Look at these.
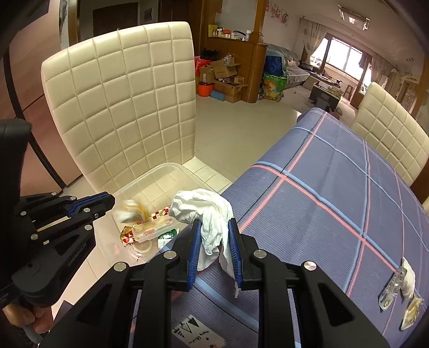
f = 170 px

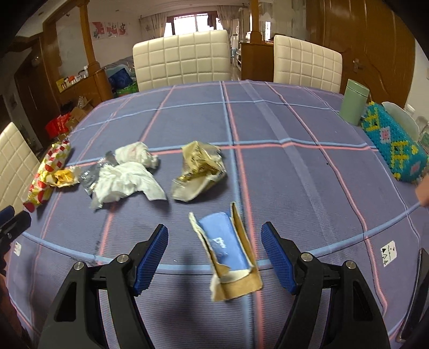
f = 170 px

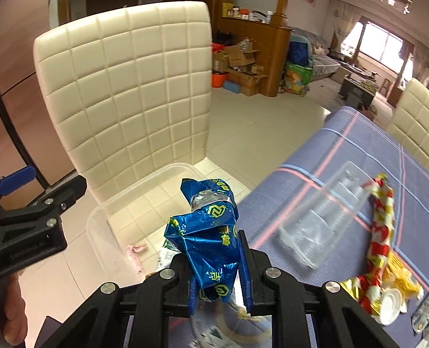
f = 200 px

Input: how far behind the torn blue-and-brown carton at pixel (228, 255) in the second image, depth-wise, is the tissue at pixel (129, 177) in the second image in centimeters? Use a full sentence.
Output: The depth of the tissue at pixel (129, 177) in the second image minus the depth of the torn blue-and-brown carton at pixel (228, 255) in the second image comes out to 4.2 centimeters.
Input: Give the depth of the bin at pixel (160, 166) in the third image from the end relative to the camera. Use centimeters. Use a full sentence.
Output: Along the camera's viewing axis, the bin at pixel (160, 166) in the third image from the end is 38.7 centimeters out.
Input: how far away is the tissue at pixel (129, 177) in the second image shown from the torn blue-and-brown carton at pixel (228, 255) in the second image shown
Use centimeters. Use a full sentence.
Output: The vector from the torn blue-and-brown carton at pixel (228, 255) in the second image shown to the tissue at pixel (129, 177) in the second image shown has a length of 13.7 centimeters.
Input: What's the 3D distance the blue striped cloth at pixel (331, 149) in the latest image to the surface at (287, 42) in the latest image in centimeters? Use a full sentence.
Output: The direct distance between the blue striped cloth at pixel (331, 149) in the latest image and the surface at (287, 42) in the latest image works out to 201.1 centimeters.
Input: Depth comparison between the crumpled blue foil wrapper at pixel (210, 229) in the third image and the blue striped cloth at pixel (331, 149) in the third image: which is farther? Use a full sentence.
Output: Looking at the crumpled blue foil wrapper at pixel (210, 229) in the third image and the blue striped cloth at pixel (331, 149) in the third image, the one further back is the blue striped cloth.
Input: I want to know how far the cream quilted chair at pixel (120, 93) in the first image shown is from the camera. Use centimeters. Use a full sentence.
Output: Seen from the camera, the cream quilted chair at pixel (120, 93) in the first image shown lies at a depth of 29.0 centimeters.
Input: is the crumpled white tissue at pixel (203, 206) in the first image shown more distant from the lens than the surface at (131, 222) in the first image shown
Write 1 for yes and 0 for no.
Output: 0
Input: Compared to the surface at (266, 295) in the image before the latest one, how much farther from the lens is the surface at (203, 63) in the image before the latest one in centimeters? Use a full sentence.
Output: Measured from the camera, the surface at (203, 63) in the image before the latest one sits behind the surface at (266, 295) in the image before the latest one by 40.5 centimeters.
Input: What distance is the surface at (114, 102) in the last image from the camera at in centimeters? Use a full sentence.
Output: From the lens, the surface at (114, 102) in the last image is about 33.8 centimeters away.
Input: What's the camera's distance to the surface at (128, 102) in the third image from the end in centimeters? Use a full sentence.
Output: The camera sees the surface at (128, 102) in the third image from the end at a depth of 31.9 centimeters.
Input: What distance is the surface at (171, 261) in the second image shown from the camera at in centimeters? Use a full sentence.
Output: The camera sees the surface at (171, 261) in the second image shown at a depth of 13.4 centimeters.
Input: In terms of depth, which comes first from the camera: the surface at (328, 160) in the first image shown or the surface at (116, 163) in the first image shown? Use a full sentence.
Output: Between the surface at (328, 160) in the first image shown and the surface at (116, 163) in the first image shown, the one closer to the camera is the surface at (328, 160) in the first image shown.
